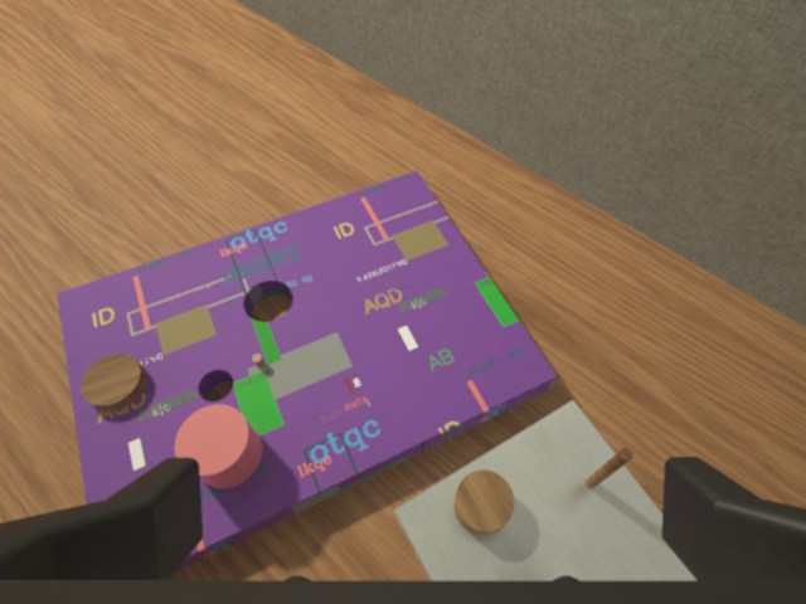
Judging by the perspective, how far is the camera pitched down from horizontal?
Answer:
58 deg
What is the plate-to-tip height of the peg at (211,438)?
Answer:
0.9 inches
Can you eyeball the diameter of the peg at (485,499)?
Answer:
0.9 inches
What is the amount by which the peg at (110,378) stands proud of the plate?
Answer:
0.3 inches
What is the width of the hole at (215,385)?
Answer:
0.6 inches
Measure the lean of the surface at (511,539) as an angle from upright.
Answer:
90 deg
